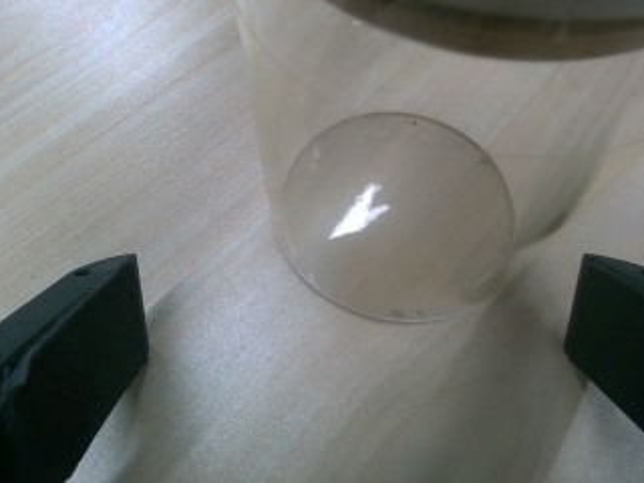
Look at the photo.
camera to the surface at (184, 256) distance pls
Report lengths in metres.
0.107
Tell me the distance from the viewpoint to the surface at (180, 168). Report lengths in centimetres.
11.9
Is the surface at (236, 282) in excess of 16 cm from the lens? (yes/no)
no
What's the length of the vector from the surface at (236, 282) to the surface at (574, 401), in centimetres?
7.9
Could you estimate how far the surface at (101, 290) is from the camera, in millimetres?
70
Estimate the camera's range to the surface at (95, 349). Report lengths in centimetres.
6.8
